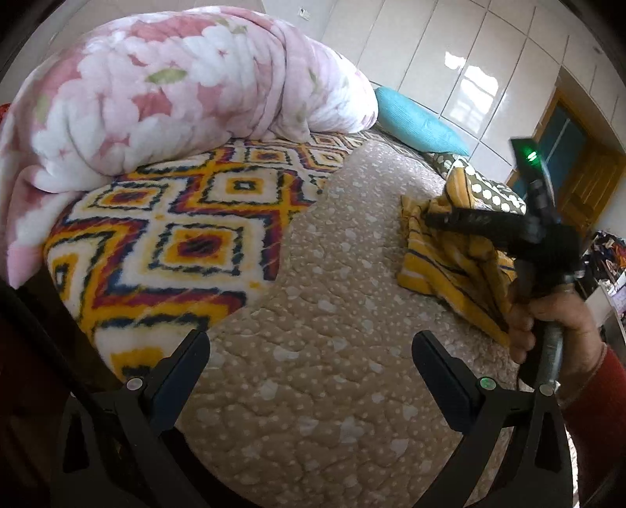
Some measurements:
Let me know the depth of the beige quilted bedspread near (313, 297). I need it in cm. -> 19.0 cm
Could you tell me how far apart the spot at (416, 96) and the beige quilted bedspread near (313, 297) really are, in cm? -> 220.1 cm
Range to the spot at (272, 99), in cm? -> 33.8 cm
What depth would a depth sensor at the camera report for the spot at (440, 331), in cm? -> 21.4 cm
From where this photo was taken, how far away is the spot at (155, 112), in cm? -> 19.8 cm
